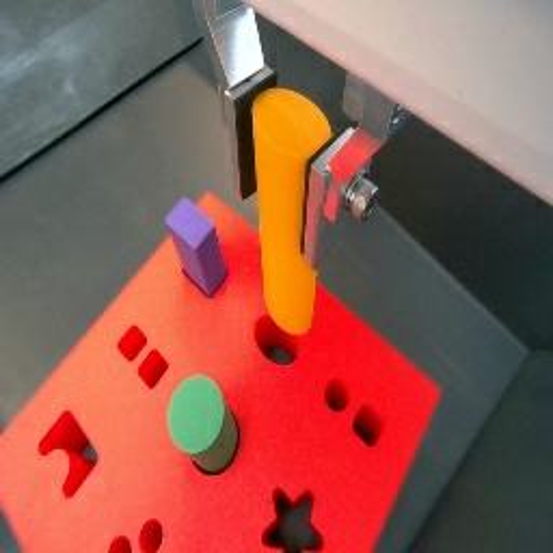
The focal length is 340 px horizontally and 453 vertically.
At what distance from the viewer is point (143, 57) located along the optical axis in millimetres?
457

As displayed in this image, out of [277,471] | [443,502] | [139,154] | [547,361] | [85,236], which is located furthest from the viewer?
[139,154]

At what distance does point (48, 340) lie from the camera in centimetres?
32.1

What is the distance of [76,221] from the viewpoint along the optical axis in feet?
1.230

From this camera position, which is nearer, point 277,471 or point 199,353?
point 277,471

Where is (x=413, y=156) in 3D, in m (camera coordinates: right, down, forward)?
(0.129, -0.081, 0.302)

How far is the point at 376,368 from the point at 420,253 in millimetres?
133

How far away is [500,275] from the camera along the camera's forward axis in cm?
28.1

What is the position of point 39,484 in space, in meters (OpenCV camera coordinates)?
(-0.155, 0.105, 0.224)

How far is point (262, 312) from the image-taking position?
26.3 centimetres

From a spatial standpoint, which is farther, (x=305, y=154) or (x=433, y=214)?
(x=433, y=214)

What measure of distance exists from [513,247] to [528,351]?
2.96 inches

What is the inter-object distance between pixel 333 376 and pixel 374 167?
180 mm

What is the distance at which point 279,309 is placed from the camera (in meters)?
0.191

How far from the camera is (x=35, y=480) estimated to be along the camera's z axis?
226mm

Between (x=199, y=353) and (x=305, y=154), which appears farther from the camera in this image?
(x=199, y=353)

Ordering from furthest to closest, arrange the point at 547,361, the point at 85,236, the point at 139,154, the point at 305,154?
the point at 139,154, the point at 85,236, the point at 547,361, the point at 305,154

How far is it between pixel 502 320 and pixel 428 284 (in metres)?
0.064

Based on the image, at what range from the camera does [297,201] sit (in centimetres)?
13.4

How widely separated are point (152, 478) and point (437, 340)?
0.804 ft

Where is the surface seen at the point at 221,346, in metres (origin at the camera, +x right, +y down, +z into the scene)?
(-0.037, 0.040, 0.254)

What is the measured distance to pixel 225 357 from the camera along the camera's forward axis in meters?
0.251

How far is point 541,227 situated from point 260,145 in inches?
9.11
